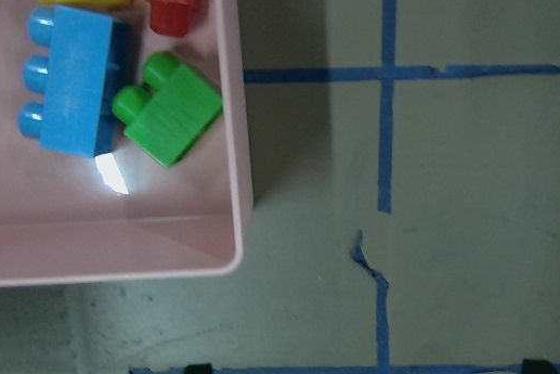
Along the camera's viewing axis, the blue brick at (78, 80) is 32.9 centimeters out.
